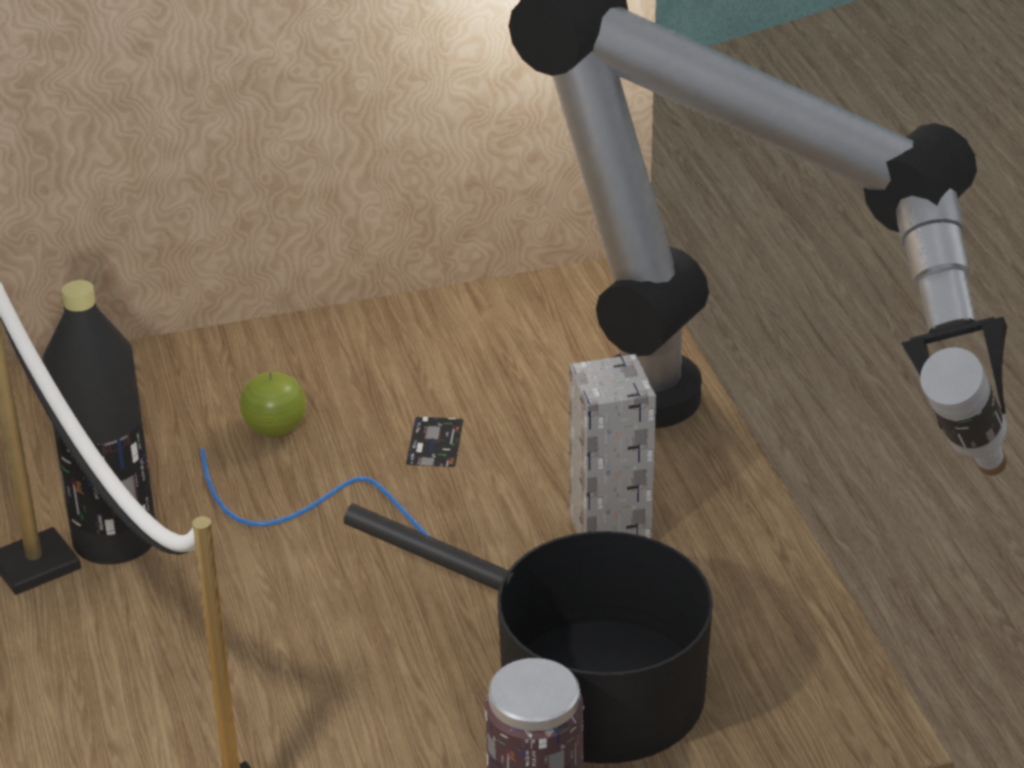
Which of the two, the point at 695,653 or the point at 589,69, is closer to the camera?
the point at 695,653

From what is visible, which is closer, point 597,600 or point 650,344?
point 597,600

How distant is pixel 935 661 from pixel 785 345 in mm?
853

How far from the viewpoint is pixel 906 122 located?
15.971ft

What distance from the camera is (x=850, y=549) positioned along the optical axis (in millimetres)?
3758

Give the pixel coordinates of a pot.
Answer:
(596,626)

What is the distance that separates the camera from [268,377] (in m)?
2.518

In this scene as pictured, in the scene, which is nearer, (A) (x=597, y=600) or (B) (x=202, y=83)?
(A) (x=597, y=600)

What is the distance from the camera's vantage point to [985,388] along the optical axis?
7.345 ft

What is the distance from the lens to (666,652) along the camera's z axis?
224.9 cm

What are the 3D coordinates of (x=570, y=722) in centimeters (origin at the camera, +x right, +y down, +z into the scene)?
(5.1, 29.4, 200.8)

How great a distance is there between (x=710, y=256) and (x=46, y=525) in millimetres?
2252

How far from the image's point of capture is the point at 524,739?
78.63 inches

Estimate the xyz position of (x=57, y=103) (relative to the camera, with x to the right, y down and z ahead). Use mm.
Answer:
(-490, -303, 2496)

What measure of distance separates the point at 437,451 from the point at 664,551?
0.390 meters

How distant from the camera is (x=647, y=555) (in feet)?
7.301

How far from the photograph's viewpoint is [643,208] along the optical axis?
243.6cm

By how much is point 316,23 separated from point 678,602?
0.772 metres
